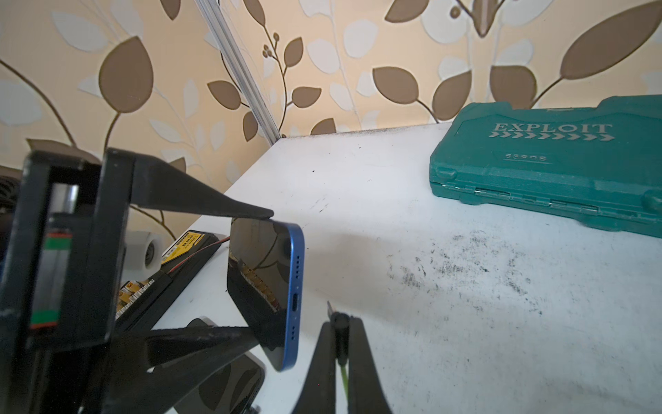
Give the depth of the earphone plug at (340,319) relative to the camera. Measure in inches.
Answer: 3.6 inches
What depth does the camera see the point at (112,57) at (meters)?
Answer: 0.445 meters
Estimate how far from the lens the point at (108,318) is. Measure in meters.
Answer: 0.096 meters
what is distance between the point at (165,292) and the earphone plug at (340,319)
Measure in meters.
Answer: 0.398 meters
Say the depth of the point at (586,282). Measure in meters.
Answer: 0.218 meters
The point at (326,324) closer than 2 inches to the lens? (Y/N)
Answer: N
